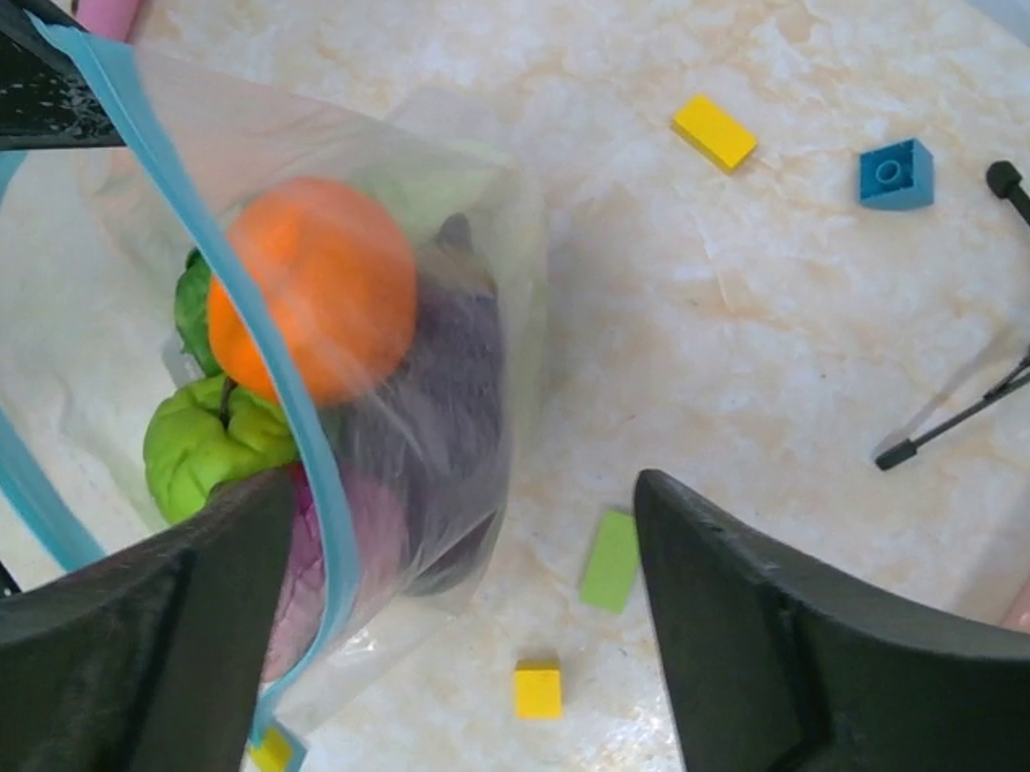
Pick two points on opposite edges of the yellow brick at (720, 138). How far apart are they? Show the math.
Actual span ≈ 5.0 cm
Edges: (683, 108), (745, 158)
Span in pixels = sqrt((745 - 683)^2 + (158 - 108)^2) = 80 px
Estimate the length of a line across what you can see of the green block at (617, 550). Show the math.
Actual span ≈ 5.4 cm
Edges: (599, 607), (629, 515)
Span in pixels = sqrt((629 - 599)^2 + (607 - 515)^2) = 97 px
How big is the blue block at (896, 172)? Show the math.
Actual span ≈ 3.9 cm
Edges: (896, 143), (896, 210)
Span in pixels = 210 - 143 = 67 px
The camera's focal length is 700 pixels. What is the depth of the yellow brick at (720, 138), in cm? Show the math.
Distance from the camera = focal length * actual span / span in pixels = 700 * 5.0 / 80 = 43.8 cm
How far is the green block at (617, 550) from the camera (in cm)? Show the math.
Distance from the camera = focal length * actual span / span in pixels = 700 * 5.4 / 97 = 39.0 cm
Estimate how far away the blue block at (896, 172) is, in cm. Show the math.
Distance from the camera = focal length * actual span / span in pixels = 700 * 3.9 / 67 = 40.7 cm
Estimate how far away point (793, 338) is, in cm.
42.0
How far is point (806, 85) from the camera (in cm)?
44.6
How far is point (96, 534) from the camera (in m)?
0.453
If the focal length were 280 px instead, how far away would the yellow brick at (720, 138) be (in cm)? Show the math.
Distance from the camera = focal length * actual span / span in pixels = 280 * 5.0 / 80 = 17.5 cm
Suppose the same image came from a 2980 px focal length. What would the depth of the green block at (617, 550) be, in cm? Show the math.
Distance from the camera = focal length * actual span / span in pixels = 2980 * 5.4 / 97 = 165.9 cm
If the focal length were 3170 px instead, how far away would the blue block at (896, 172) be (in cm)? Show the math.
Distance from the camera = focal length * actual span / span in pixels = 3170 * 3.9 / 67 = 184.5 cm
